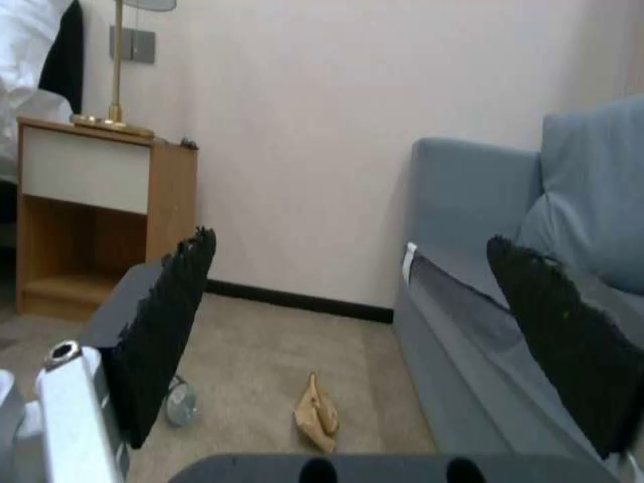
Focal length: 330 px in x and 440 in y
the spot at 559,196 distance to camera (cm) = 102.2
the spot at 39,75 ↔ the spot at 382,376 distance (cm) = 133.8
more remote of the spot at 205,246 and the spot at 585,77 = spot at 585,77
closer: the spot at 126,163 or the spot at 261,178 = spot at 126,163
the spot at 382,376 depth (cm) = 99.1
